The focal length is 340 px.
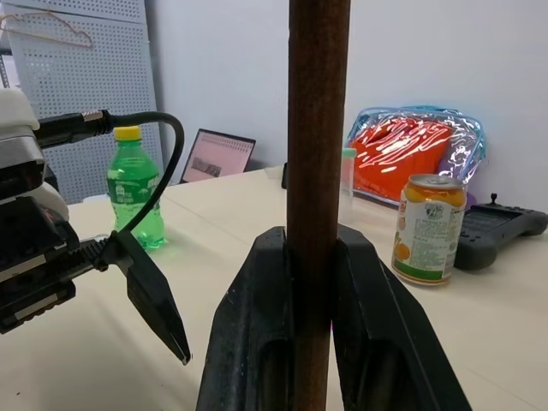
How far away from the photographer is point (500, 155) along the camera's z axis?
1.834ft

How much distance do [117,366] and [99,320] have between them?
67 mm

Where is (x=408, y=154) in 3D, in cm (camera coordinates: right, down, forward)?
(25.7, -9.6, 62.0)

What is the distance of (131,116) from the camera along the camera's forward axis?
6.75 inches

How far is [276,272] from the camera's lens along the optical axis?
7.1cm

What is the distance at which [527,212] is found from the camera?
49.6 cm

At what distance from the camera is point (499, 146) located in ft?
1.826

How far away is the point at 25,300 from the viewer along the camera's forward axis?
165mm

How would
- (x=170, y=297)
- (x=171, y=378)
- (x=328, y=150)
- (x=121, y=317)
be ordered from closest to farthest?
(x=328, y=150) → (x=170, y=297) → (x=171, y=378) → (x=121, y=317)

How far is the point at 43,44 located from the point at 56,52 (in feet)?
0.141

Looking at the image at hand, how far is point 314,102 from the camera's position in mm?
72

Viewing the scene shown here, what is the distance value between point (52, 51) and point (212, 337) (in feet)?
4.729

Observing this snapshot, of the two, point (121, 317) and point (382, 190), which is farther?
point (382, 190)

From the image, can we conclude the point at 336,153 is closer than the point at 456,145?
Yes

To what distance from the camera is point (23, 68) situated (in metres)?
1.124

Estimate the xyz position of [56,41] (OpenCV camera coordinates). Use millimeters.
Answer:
(-743, -575, 1158)

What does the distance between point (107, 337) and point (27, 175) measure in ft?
0.673

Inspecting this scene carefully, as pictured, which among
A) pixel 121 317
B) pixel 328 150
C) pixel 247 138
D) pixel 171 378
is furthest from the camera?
pixel 247 138

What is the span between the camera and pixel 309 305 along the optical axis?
0.083m

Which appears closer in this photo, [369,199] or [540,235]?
[540,235]

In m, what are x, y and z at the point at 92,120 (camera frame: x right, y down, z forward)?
(-0.081, -0.039, 0.152)

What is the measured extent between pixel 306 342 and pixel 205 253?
1.232ft

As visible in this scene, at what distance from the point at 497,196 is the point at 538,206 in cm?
5.7
